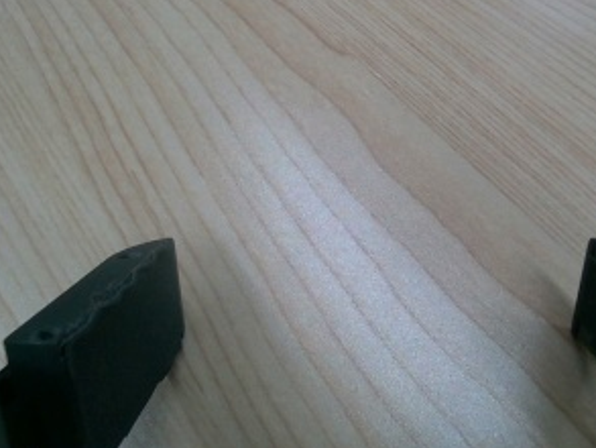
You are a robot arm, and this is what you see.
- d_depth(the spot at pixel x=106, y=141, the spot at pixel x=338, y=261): 23 millimetres
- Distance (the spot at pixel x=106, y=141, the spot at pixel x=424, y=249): 92 millimetres
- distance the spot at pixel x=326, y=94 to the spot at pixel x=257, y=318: 69 millimetres
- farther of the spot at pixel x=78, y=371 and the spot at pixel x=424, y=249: the spot at pixel x=424, y=249
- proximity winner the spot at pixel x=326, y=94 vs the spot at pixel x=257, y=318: the spot at pixel x=257, y=318
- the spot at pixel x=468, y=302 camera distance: 97 millimetres
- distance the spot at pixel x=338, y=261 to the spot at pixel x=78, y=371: 62 millimetres
